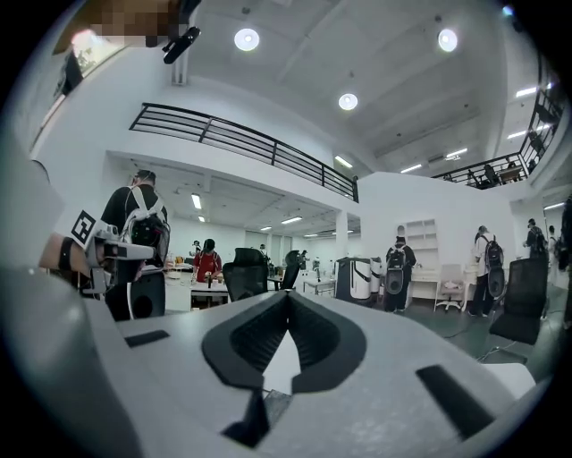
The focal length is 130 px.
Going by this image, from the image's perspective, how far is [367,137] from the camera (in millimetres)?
4728

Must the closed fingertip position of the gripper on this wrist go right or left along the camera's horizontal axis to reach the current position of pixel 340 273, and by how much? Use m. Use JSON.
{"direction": "right", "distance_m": 1.213}

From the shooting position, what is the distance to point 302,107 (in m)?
3.508

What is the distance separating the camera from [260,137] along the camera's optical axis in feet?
9.406

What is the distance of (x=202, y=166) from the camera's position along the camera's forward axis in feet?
6.328

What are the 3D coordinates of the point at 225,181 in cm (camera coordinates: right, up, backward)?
(-138.3, 94.8, -281.3)

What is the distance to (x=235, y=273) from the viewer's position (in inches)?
44.97

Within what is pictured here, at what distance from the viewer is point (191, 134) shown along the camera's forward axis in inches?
80.24

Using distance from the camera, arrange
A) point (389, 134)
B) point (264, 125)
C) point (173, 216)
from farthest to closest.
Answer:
point (173, 216), point (389, 134), point (264, 125)

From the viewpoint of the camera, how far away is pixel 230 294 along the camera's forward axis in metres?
1.035

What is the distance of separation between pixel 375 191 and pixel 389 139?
3.368 m

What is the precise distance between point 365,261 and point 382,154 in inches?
228.20

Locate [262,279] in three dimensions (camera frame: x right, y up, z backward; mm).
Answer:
(-259, -597, -1343)

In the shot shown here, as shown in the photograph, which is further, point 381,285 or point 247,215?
point 247,215

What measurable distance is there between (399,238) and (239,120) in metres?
4.455

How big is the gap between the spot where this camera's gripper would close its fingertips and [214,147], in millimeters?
2718

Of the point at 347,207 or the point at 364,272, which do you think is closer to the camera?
the point at 364,272

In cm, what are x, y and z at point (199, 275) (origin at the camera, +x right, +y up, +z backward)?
(-151.1, -91.9, -200.4)

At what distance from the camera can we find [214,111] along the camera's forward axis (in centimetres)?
239.6

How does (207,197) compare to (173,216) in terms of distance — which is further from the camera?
(173,216)

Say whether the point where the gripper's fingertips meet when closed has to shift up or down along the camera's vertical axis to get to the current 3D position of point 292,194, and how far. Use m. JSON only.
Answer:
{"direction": "up", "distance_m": 0.672}

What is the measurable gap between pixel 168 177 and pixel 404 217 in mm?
5928

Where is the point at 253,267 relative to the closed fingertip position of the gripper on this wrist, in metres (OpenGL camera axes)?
(-0.334, -0.395, -1.201)

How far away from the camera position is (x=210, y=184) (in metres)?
2.771

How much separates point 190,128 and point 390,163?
27.666ft

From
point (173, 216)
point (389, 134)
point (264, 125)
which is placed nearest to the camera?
point (264, 125)

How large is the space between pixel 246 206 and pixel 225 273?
3510mm
